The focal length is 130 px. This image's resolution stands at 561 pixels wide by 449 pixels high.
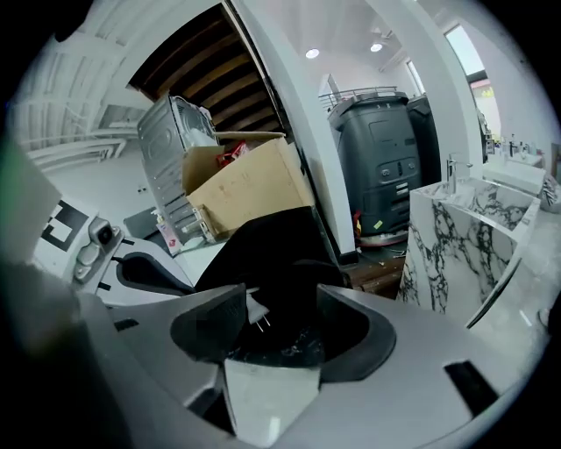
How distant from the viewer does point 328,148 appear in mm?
611

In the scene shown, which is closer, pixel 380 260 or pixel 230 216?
pixel 230 216

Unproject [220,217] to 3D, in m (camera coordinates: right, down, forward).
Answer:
(-0.289, -0.017, 0.601)

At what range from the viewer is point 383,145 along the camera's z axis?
62.2 centimetres

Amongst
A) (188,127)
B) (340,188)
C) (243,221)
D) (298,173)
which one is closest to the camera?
(298,173)

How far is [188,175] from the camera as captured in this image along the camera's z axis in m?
0.56

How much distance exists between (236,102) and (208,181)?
1.74 metres

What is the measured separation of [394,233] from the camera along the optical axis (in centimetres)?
77.1

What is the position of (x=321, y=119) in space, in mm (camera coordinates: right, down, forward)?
(204, -515, 559)

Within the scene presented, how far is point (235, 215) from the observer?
584mm

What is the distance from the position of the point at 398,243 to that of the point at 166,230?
58.17 inches

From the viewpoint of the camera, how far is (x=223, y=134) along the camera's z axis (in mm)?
412

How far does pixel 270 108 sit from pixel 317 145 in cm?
160.9

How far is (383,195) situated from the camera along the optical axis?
727 mm

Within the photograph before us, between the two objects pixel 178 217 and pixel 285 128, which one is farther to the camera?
pixel 285 128

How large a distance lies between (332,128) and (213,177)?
832mm

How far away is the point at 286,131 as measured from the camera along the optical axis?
201.2 centimetres
